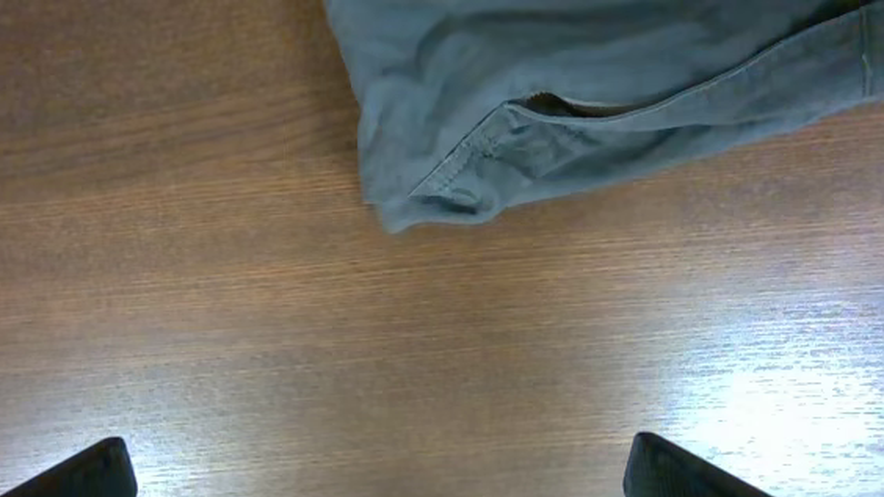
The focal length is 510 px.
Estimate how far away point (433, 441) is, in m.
0.280
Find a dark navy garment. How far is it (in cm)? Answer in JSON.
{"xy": [536, 99], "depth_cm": 20.2}
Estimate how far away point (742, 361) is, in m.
0.262
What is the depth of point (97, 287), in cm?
28.1
